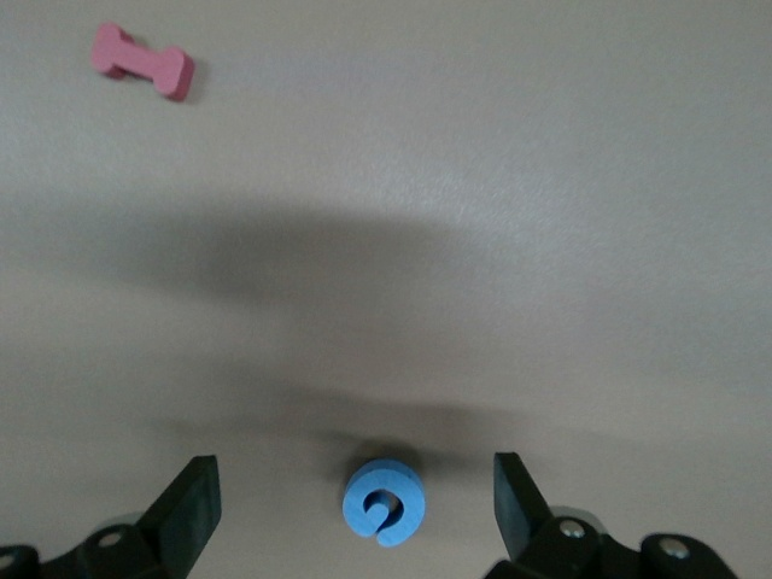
Q: What's the camera's distance to the round blue letter seen at (382, 503), in cm? Roughly is fine.
A: ~18 centimeters.
Q: Please tell me if, in the camera image, the end effector must shift up or down to be aimed at the round blue letter seen at (382, 503).
A: Down.
